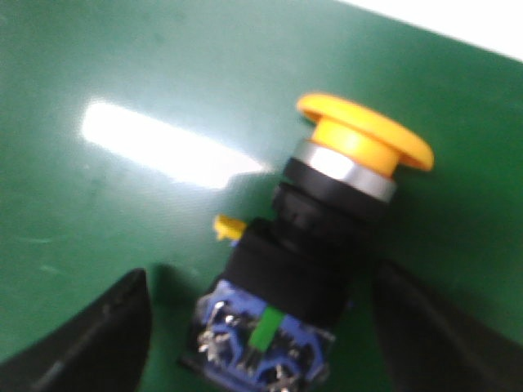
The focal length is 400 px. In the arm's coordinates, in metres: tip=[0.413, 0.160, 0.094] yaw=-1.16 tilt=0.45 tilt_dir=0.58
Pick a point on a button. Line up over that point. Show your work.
Button: pixel (328, 236)
Where the gripper would land: (267, 296)
Error right in the image ≈ 0.017 m
Error up in the image ≈ 0.017 m
Image right, in the arm's axes = (cos(yaw), sin(yaw)) = (cos(-1.16), sin(-1.16)) = (0.399, -0.917)
Image up, in the arm's axes = (-sin(yaw), cos(yaw)) = (0.917, 0.399)
Move = error right × image right + error up × image up = 0.017 × (0.399, -0.917) + 0.017 × (0.917, 0.399) = (0.022, -0.009) m
Goal = tip + move = (0.413, 0.160) + (0.022, -0.009) = (0.435, 0.151) m
Distance to move = √(0.022² + (-0.009)²) = 0.024 m
Lined up before moving (within 0.02 m)? 0.024 ≥ 0.02, so no
